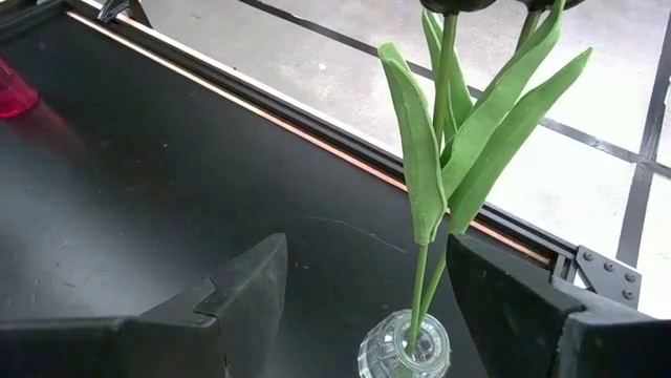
Is 8 in more than the distance from the fingertips to the green stem seen at (532, 19)? yes
I'm aiming for the leaf seen at (522, 119): left or right from here? Should be right.
Range to the leaf seen at (522, 119)? I'd estimate 5.2 in.
Up-down offset from the TCP line to the leaf seen at (522, 119), per the wrist camera? I'd say 1.4 in up.
